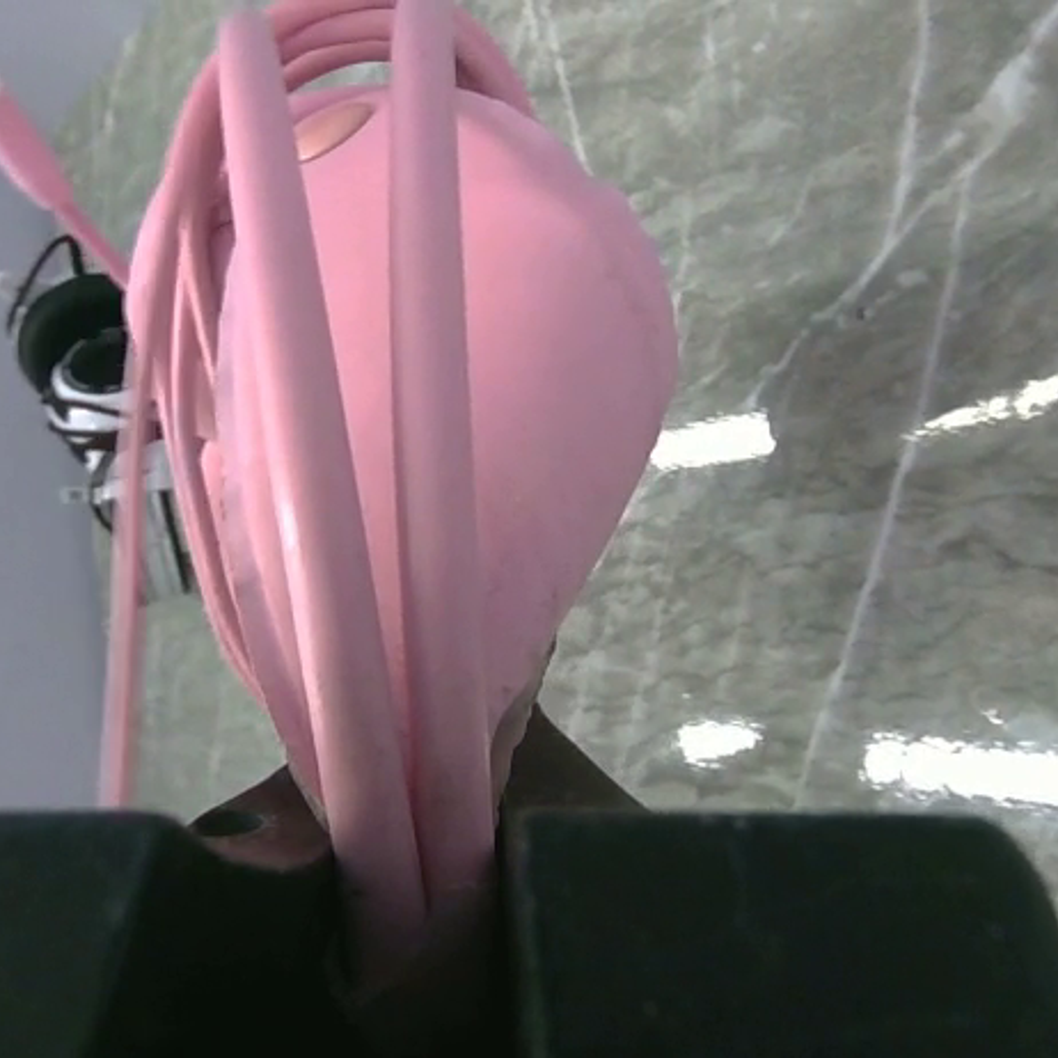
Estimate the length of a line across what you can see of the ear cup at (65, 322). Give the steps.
True span ≈ 7.9 cm
Endpoints: (19, 359), (115, 285)
Span in the image = sqrt((115 - 19)^2 + (359 - 285)^2) = 121 px
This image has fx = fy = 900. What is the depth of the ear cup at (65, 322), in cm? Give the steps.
Depth = focal length * true span / span in the image = 900 * 7.9 / 121 = 58.8 cm
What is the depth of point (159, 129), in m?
0.628
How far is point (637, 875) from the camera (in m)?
0.032
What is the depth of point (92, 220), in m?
0.722
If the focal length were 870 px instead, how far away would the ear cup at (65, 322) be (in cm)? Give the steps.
Depth = focal length * true span / span in the image = 870 * 7.9 / 121 = 56.8 cm
